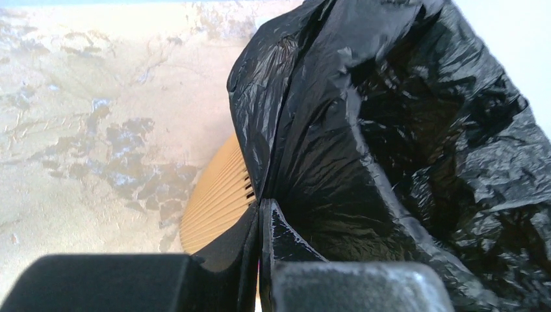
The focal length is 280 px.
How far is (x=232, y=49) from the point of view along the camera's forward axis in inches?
19.66

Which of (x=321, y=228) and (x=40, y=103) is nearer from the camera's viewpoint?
(x=321, y=228)

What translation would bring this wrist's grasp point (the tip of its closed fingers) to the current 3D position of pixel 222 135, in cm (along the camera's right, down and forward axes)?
(-7.9, -5.9, 27.6)

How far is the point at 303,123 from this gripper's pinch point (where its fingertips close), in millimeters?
47

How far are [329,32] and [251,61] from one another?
0.149 ft

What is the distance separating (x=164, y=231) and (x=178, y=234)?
17mm

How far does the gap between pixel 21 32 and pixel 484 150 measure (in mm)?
513

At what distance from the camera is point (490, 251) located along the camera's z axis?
0.739 feet

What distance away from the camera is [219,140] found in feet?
1.373

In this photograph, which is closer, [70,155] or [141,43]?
[70,155]

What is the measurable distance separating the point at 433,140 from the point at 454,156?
0.086ft

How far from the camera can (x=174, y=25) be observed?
44.6cm

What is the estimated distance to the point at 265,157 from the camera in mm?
132

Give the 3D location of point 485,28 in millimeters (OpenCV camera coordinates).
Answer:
(394, -250, 530)

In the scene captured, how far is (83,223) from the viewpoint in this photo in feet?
0.947

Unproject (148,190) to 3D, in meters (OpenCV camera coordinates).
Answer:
(-0.159, 0.038, 0.336)

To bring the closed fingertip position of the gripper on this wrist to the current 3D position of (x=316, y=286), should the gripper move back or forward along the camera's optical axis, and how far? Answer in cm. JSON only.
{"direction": "back", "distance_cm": 11.6}

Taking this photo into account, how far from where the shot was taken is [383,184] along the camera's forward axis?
5.19 inches

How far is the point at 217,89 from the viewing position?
447mm

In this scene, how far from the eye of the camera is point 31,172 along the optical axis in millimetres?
280

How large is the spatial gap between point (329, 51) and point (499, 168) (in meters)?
0.207

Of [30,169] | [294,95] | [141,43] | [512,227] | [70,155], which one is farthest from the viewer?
[141,43]

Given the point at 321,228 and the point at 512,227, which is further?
the point at 512,227

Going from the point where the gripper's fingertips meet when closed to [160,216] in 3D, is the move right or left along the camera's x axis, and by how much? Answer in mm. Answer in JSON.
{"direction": "left", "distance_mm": 135}

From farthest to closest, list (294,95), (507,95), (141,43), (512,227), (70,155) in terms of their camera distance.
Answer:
(141,43) > (70,155) > (507,95) > (512,227) > (294,95)

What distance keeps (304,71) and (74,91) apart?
319mm

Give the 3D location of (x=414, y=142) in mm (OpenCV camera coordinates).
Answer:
(144, -18, 298)
